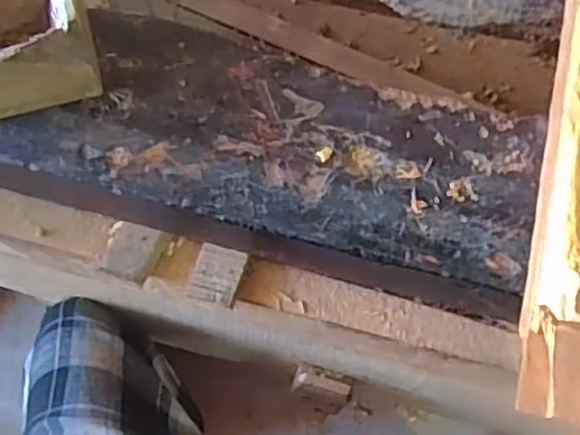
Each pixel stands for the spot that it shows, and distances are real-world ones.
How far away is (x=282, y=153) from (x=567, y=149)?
0.590ft

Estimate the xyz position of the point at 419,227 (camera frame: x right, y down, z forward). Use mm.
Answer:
(83, 6, 453)

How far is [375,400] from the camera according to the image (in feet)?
3.508

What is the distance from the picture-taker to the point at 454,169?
1.539 feet

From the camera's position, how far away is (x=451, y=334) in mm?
491

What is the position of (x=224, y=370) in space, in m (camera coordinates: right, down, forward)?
(-0.099, 0.230, 1.038)

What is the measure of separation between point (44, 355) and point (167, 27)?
29.1cm

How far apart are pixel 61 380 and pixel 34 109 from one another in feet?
0.711

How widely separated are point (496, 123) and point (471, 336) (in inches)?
5.88

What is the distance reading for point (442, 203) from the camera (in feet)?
1.508

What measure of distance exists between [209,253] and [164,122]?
99 mm

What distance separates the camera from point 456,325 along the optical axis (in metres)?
0.495

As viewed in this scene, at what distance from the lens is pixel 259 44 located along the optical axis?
97.0cm

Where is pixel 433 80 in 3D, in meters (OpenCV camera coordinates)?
(0.205, -0.197, 1.006)

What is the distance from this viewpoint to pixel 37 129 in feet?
1.543

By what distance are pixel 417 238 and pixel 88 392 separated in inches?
11.15

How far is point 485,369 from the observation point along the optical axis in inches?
19.41

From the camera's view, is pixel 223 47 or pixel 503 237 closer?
pixel 503 237

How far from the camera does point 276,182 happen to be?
1.512 feet
